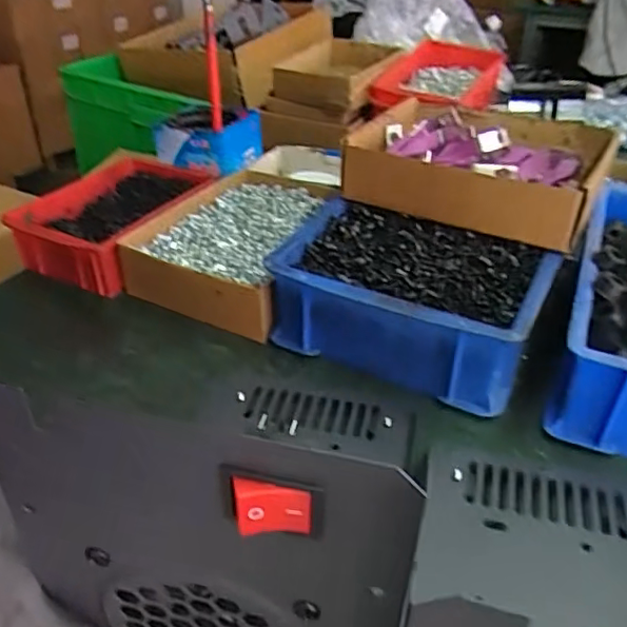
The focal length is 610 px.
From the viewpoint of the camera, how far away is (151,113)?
1.131 meters

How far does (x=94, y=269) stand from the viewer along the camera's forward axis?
57.4 centimetres

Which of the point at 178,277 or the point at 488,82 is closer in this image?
the point at 178,277

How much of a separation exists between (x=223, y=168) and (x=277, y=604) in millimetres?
576

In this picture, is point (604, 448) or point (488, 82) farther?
point (488, 82)

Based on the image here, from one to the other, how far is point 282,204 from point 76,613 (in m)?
0.493

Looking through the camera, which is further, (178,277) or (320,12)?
(320,12)

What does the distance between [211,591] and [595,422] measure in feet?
1.010

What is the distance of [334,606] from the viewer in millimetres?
212

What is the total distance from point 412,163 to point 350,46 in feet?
1.814

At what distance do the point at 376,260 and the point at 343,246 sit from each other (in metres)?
0.032

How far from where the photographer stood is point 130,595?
24.2cm

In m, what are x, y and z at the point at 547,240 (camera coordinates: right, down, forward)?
(0.195, -0.061, 0.509)

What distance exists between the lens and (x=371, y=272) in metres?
0.499

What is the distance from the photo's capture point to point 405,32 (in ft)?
3.657

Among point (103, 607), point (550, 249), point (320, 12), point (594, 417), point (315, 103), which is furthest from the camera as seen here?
point (320, 12)

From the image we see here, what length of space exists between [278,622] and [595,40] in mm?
2027

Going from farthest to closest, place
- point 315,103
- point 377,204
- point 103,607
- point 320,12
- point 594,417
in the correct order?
point 320,12 → point 315,103 → point 377,204 → point 594,417 → point 103,607

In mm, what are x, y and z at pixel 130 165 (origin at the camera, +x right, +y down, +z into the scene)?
(-233, -187, 773)

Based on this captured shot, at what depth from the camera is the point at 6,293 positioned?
0.605 m

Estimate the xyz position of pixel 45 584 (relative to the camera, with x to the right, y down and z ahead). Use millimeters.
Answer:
(-113, 114, 256)

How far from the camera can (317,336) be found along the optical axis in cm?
50.0

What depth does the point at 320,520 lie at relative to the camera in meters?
0.183
